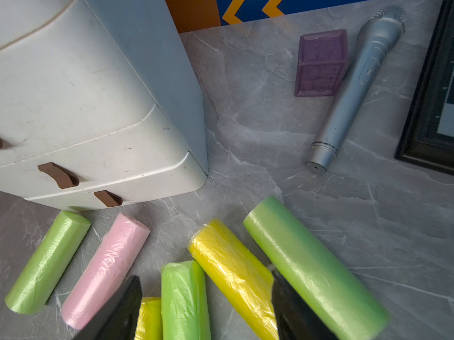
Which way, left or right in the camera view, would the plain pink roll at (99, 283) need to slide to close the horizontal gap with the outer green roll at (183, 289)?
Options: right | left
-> right
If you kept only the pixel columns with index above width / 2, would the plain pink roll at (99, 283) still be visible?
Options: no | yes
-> no
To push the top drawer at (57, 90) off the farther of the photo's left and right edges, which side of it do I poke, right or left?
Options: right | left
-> left
